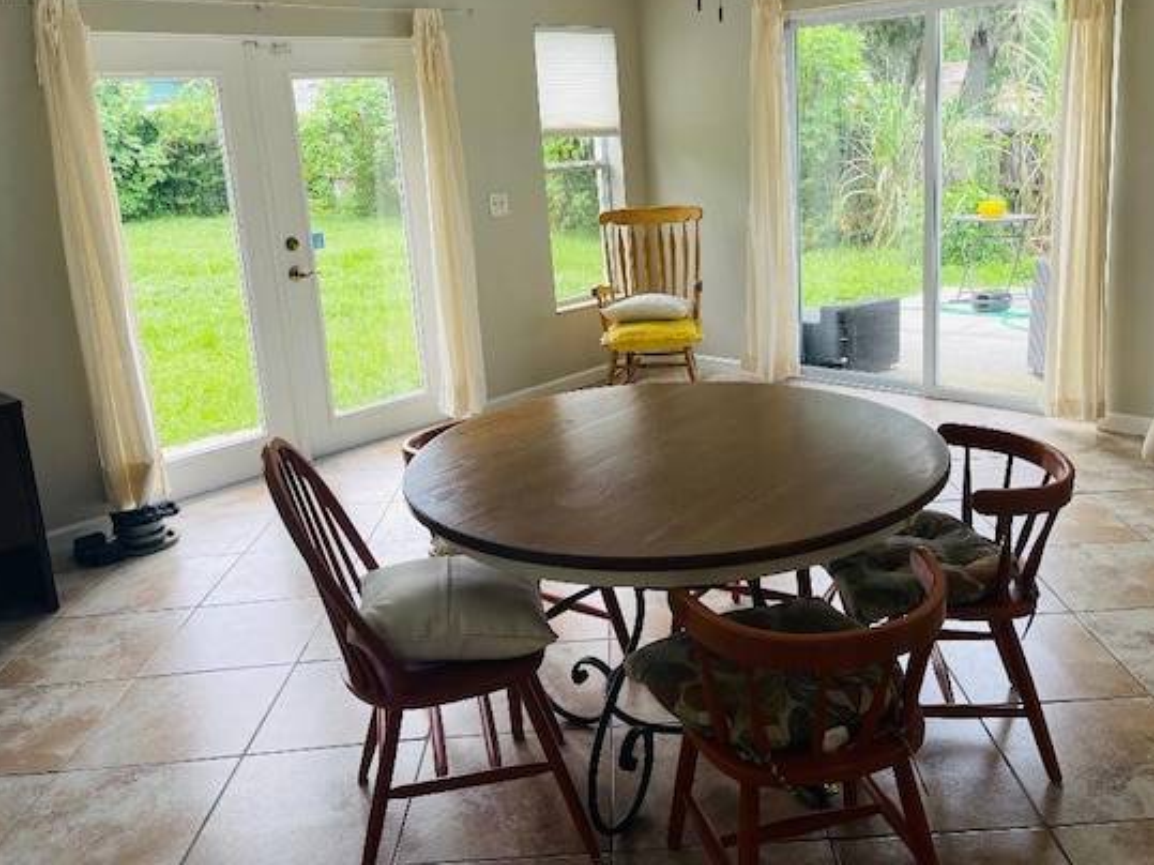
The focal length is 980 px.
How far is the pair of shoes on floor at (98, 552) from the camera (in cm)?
373.0
